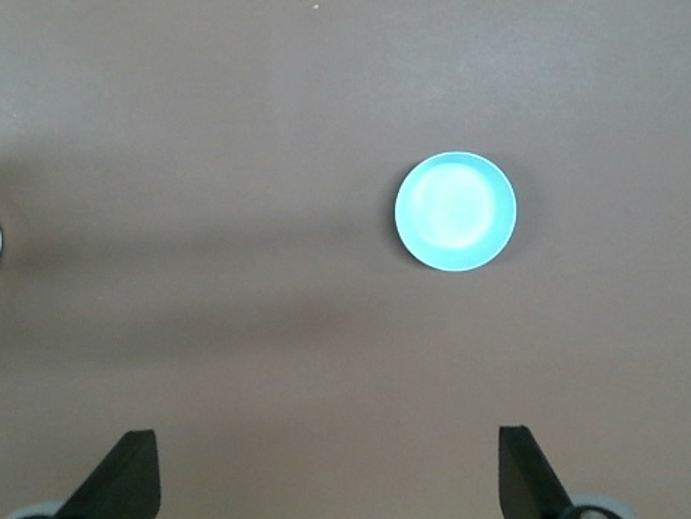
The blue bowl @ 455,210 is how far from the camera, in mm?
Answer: Roughly 607 millimetres
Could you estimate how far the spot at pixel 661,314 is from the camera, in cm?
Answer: Roughly 61.3 centimetres
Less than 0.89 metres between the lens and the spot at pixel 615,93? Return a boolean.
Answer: True
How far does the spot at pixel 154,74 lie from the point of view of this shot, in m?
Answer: Roughly 0.600 metres
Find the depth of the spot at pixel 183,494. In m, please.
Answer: Roughly 0.704 metres
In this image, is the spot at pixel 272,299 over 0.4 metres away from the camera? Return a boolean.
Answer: True
